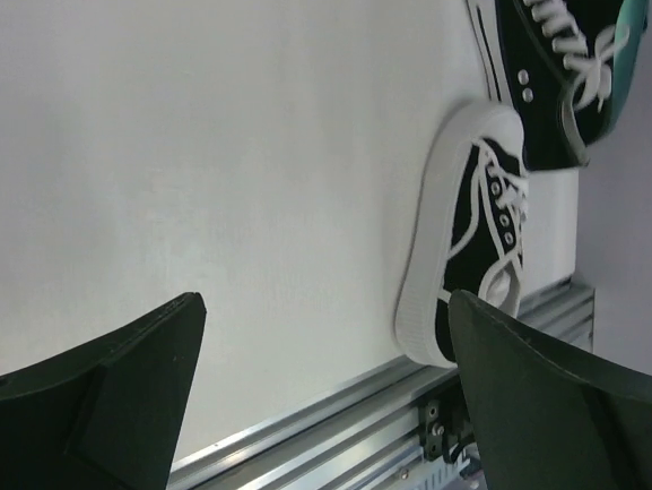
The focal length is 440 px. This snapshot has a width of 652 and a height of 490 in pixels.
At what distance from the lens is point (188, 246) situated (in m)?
0.265

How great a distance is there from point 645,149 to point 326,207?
50.9cm

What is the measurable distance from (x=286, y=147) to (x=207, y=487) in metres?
0.235

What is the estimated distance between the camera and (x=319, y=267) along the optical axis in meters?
0.331

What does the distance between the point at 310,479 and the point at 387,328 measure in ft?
0.447

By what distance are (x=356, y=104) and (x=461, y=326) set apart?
0.793 feet

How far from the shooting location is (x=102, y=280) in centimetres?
23.7

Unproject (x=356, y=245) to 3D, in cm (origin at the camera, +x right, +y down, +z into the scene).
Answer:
(2.4, 0.0, 35.2)

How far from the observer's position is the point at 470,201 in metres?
0.364

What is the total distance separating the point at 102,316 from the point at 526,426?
0.220 m

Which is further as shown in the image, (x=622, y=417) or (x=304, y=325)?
(x=304, y=325)

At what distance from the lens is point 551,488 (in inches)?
3.17

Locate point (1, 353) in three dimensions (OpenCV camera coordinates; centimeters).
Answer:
(-15.8, 5.3, 21.1)

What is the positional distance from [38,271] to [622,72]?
52.4cm

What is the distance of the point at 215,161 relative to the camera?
0.270m

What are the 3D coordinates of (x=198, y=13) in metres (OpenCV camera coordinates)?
(-0.074, -0.134, 0.253)

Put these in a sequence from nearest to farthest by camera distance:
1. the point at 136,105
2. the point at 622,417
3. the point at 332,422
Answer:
the point at 622,417 → the point at 136,105 → the point at 332,422

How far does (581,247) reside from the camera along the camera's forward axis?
66.8 cm

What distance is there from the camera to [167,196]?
25.4 centimetres

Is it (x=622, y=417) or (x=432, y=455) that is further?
(x=432, y=455)

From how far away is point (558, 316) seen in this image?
613 mm

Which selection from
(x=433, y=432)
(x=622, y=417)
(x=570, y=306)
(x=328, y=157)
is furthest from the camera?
(x=570, y=306)

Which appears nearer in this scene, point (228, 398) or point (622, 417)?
point (622, 417)
